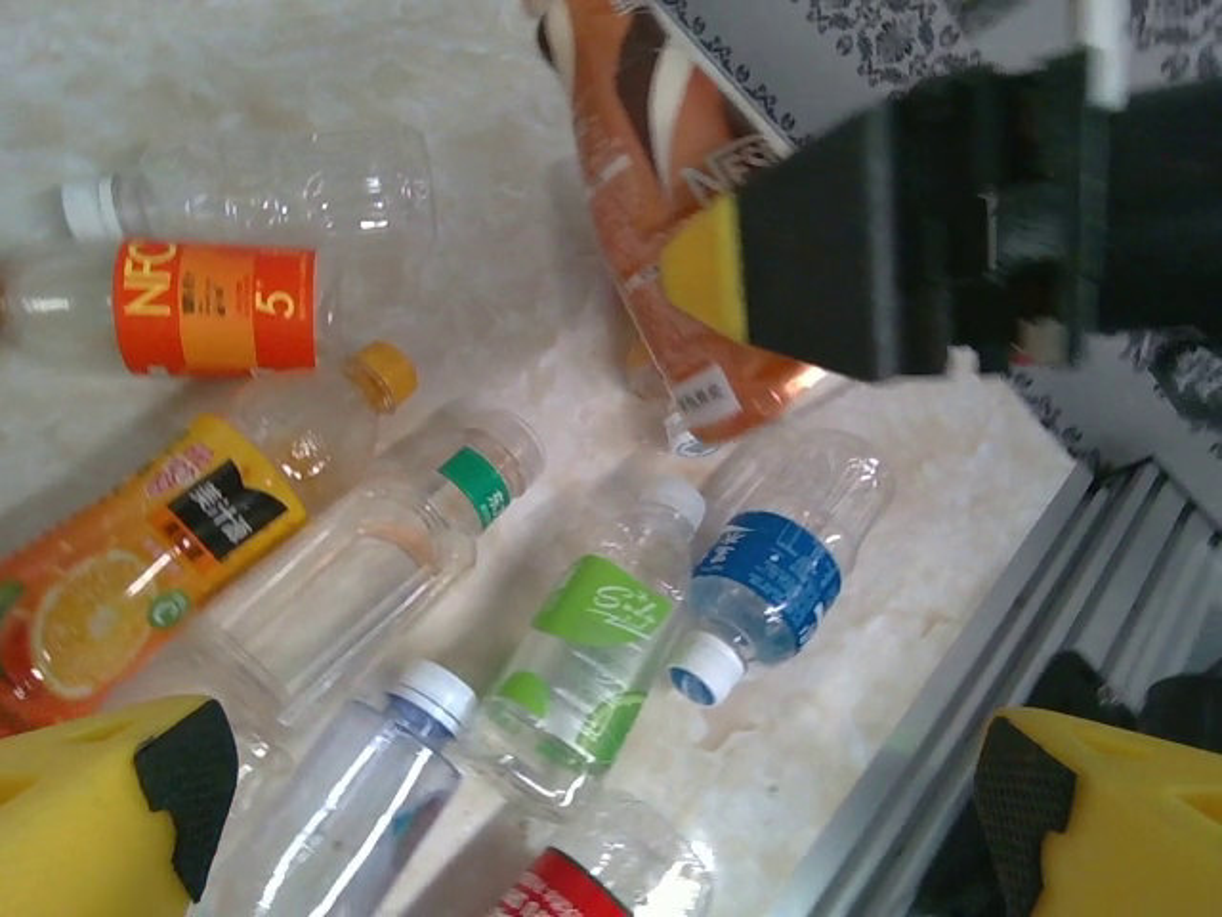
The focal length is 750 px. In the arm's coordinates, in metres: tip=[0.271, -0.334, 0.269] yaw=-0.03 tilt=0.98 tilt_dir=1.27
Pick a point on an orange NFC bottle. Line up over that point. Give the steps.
Orange NFC bottle: pixel (212, 308)
Spot straight below the gripper: (383, 807)
Error right in the image ≈ -0.095 m
Error up in the image ≈ 0.182 m
Image right, in the arm's axes = (cos(yaw), sin(yaw)) = (cos(-0.03), sin(-0.03)) = (1.000, -0.030)
Image up, in the arm's axes = (-sin(yaw), cos(yaw)) = (0.030, 1.000)
Move = error right × image right + error up × image up = -0.095 × (1.000, -0.030) + 0.182 × (0.030, 1.000) = (-0.090, 0.185) m
Goal = tip + move = (0.271, -0.334) + (-0.090, 0.185) = (0.181, -0.149) m
Distance to move = √((-0.090)² + 0.185²) = 0.206 m
Lined up before the move (within 0.02 m)? 0.206 ≥ 0.02, so no
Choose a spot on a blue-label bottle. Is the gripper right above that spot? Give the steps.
Blue-label bottle: pixel (774, 574)
Spot straight below the gripper: (383, 807)
Error right in the image ≈ 0.158 m
Error up in the image ≈ 0.100 m
Image right, in the arm's axes = (cos(yaw), sin(yaw)) = (cos(-0.03), sin(-0.03)) = (1.000, -0.030)
Image up, in the arm's axes = (-sin(yaw), cos(yaw)) = (0.030, 1.000)
Move = error right × image right + error up × image up = 0.158 × (1.000, -0.030) + 0.100 × (0.030, 1.000) = (0.161, 0.095) m
Goal = tip + move = (0.271, -0.334) + (0.161, 0.095) = (0.432, -0.239) m
Distance to move = √(0.161² + 0.095²) = 0.187 m
Lined up (within 0.02 m)? 0.187 ≥ 0.02, so no
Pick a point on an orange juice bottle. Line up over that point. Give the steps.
Orange juice bottle: pixel (153, 553)
Spot straight below the gripper: (383, 807)
Error right in the image ≈ -0.091 m
Error up in the image ≈ 0.078 m
Image right, in the arm's axes = (cos(yaw), sin(yaw)) = (cos(-0.03), sin(-0.03)) = (1.000, -0.030)
Image up, in the arm's axes = (-sin(yaw), cos(yaw)) = (0.030, 1.000)
Move = error right × image right + error up × image up = -0.091 × (1.000, -0.030) + 0.078 × (0.030, 1.000) = (-0.089, 0.081) m
Goal = tip + move = (0.271, -0.334) + (-0.089, 0.081) = (0.182, -0.253) m
Distance to move = √((-0.089)² + 0.081²) = 0.120 m
Lined up before the move (within 0.02 m)? 0.120 ≥ 0.02, so no
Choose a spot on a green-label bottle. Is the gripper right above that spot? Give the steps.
Green-label bottle: pixel (583, 648)
Spot straight below the gripper: (383, 807)
Error right in the image ≈ 0.069 m
Error up in the image ≈ 0.059 m
Image right, in the arm's axes = (cos(yaw), sin(yaw)) = (cos(-0.03), sin(-0.03)) = (1.000, -0.030)
Image up, in the arm's axes = (-sin(yaw), cos(yaw)) = (0.030, 1.000)
Move = error right × image right + error up × image up = 0.069 × (1.000, -0.030) + 0.059 × (0.030, 1.000) = (0.071, 0.057) m
Goal = tip + move = (0.271, -0.334) + (0.071, 0.057) = (0.342, -0.277) m
Distance to move = √(0.071² + 0.057²) = 0.091 m
Lined up (within 0.02 m)? 0.091 ≥ 0.02, so no
